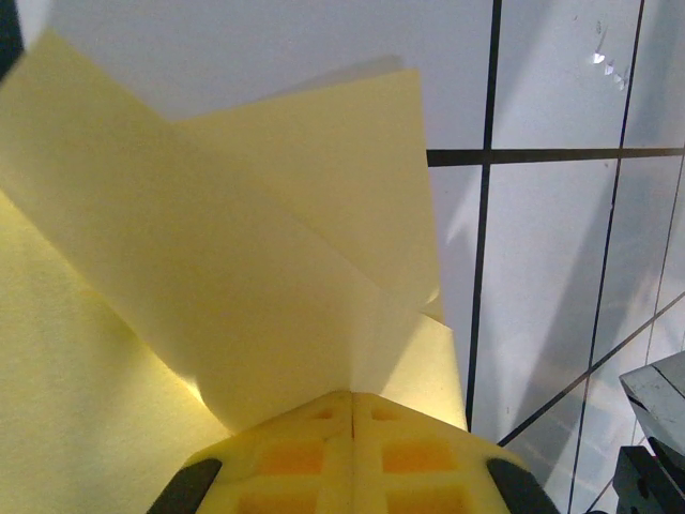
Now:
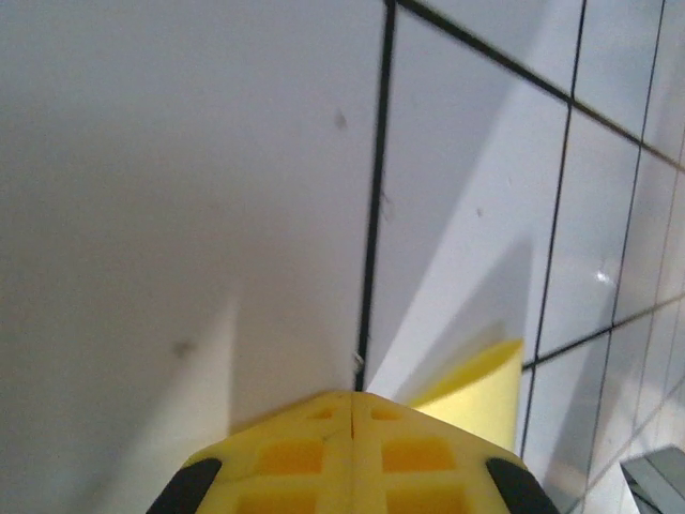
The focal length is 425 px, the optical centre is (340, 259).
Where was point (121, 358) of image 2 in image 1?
out of view
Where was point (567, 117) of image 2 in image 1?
out of view
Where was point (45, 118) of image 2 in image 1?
out of view
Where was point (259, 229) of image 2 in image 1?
out of view
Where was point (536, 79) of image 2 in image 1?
out of view
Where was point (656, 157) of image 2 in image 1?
out of view
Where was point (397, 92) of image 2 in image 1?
out of view
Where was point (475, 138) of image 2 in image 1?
out of view
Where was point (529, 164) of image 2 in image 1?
out of view
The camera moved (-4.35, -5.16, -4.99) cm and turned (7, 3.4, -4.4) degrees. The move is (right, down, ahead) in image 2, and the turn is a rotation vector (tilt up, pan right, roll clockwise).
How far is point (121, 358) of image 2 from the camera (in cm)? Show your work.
In image 1: out of view, so can't triangulate
Estimated depth: about 6.2 cm
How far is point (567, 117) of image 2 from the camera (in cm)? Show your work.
In image 1: out of view, so can't triangulate
Estimated depth: about 15.4 cm
